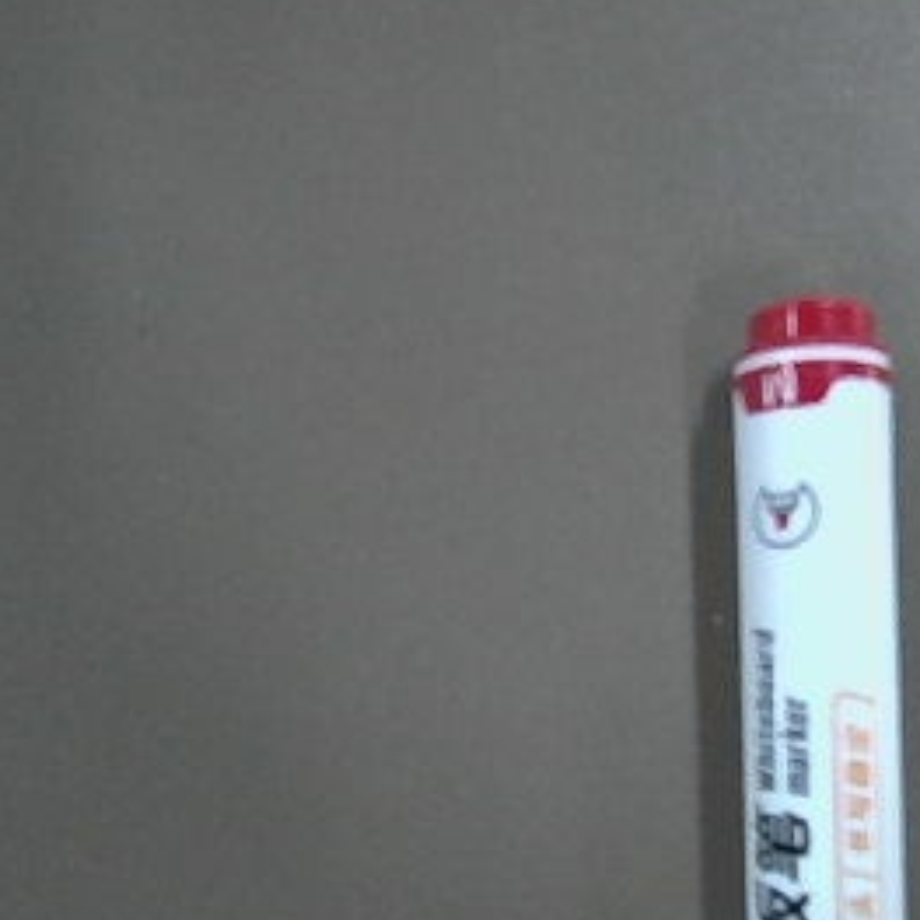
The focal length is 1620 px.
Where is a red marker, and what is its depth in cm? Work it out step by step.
Position in the image: (813, 411)
Opposite edges: (745, 898), (899, 894)
Apparent span = √((899 − 745)² + (898 − 894)²) = 154 px
Real span ≈ 1.4 cm
Distance = focal length × real span ÷ apparent span = 1620 × 1.4 ÷ 154 = 14.7 cm
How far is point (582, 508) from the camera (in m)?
0.167
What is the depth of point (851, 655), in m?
0.153
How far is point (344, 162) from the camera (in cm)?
16.9
